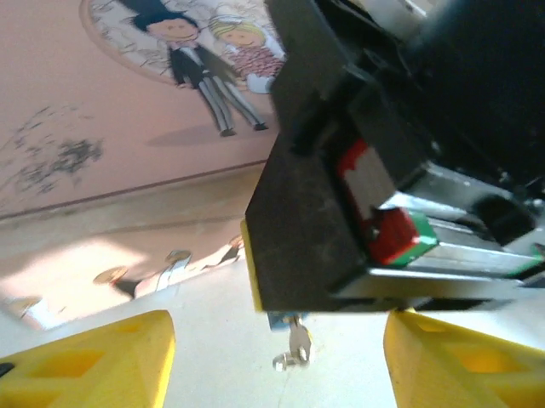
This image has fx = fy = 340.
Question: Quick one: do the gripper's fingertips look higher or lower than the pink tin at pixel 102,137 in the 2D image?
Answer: lower

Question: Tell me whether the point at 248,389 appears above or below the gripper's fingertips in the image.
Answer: below

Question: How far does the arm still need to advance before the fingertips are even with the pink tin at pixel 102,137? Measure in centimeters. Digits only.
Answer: 4.5

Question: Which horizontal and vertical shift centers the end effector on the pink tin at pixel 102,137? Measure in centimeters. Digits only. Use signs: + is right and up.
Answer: -6.1, 4.2

